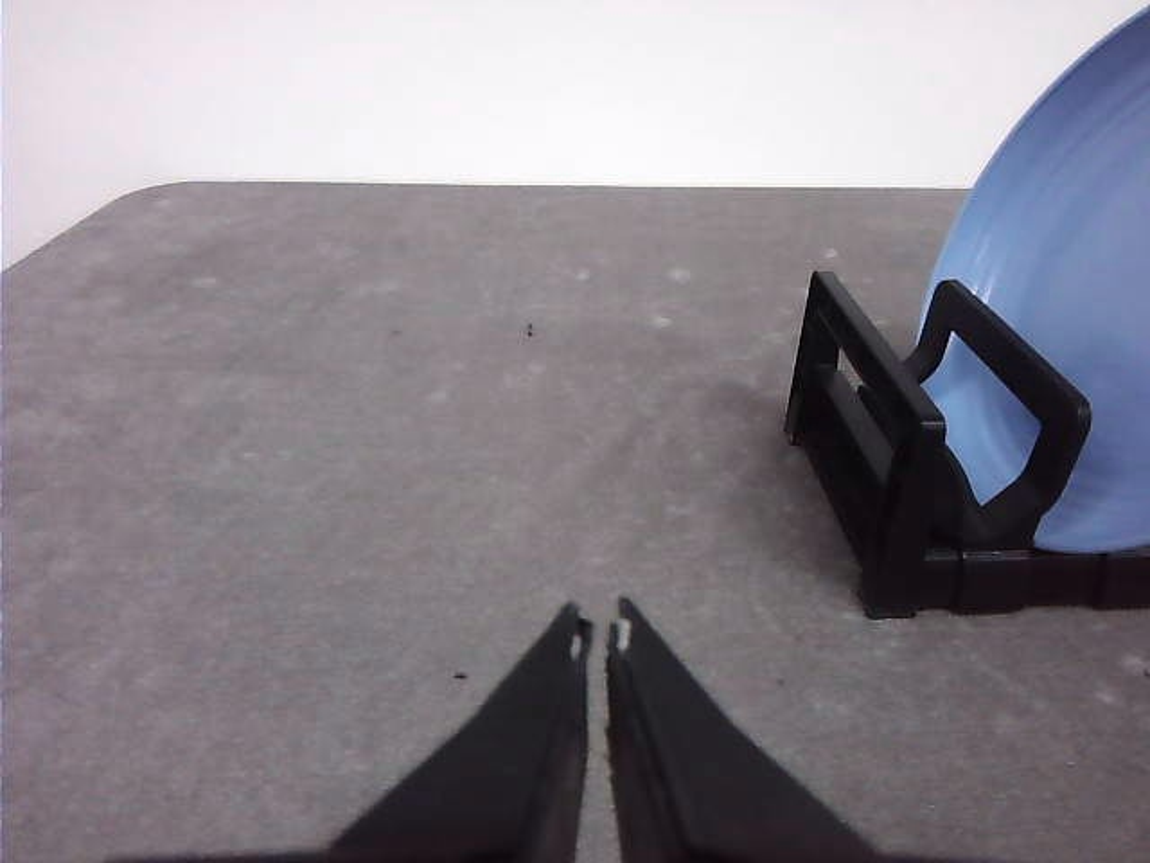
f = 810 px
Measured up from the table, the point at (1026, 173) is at 11cm.
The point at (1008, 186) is 10cm above the table.
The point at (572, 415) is 0cm above the table.
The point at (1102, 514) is 3cm above the table.
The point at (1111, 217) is 10cm above the table.
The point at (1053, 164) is 11cm above the table.
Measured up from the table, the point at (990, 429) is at 3cm.
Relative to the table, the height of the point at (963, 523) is 3cm.
